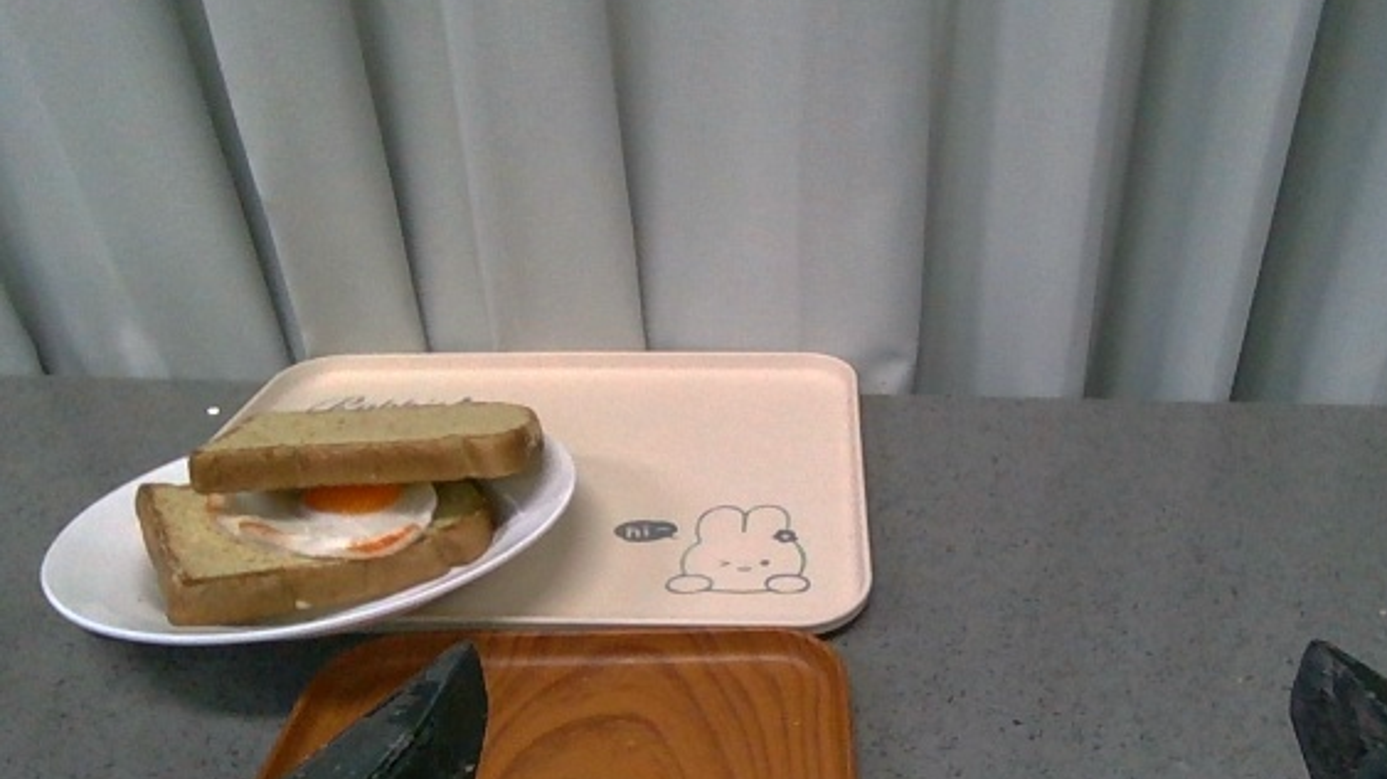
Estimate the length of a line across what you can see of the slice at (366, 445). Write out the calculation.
Physical size ≈ 14.8 cm
Edges: (190, 455), (539, 437)
Size in the image = √((539 - 190)² + (455 - 437)²) = 349 px
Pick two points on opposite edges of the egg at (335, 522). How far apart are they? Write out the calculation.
Physical size ≈ 8.8 cm
Edges: (226, 527), (430, 519)
Size in the image = √((430 - 226)² + (527 - 519)²) = 204 px
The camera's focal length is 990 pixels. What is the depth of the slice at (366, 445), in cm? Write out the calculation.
Distance from the camera = focal length · physical size / size in the image = 990 · 14.8 / 349 = 42.0 cm
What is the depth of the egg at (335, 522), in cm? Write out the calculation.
Distance from the camera = focal length · physical size / size in the image = 990 · 8.8 / 204 = 42.7 cm
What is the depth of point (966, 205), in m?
0.599
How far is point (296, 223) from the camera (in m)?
0.594
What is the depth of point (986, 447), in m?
0.583
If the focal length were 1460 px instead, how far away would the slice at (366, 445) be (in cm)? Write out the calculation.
Distance from the camera = focal length · physical size / size in the image = 1460 · 14.8 / 349 = 61.9 cm
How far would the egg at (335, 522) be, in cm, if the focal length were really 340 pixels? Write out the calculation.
Distance from the camera = focal length · physical size / size in the image = 340 · 8.8 / 204 = 14.7 cm
